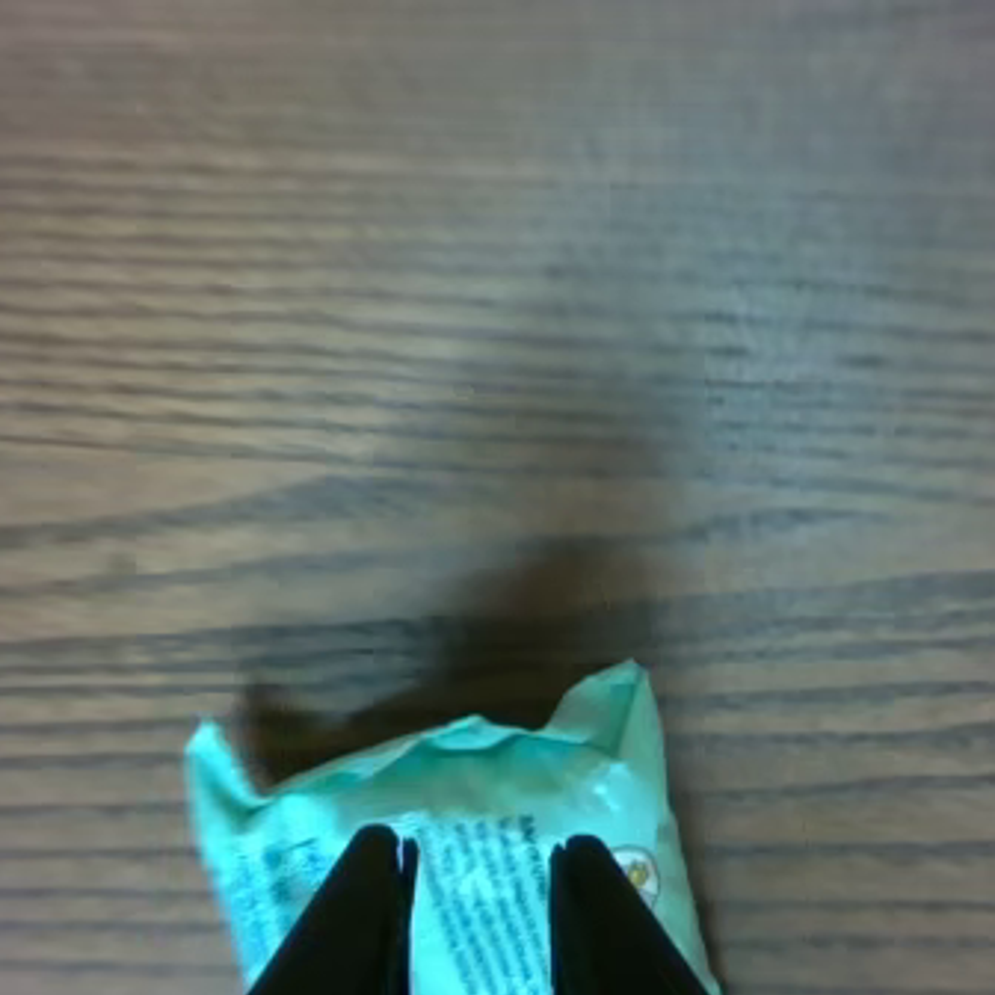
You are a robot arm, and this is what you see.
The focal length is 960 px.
(1) In the direction the gripper is pointing, how far off is the green packet? Reply in plain English.
Solution: Moving straight along its axis, the tool tip reaches the level of the green packet after 3.2 cm.
(2) Is the gripper lined up with the green packet to within 2.7 cm?
Solution: Yes
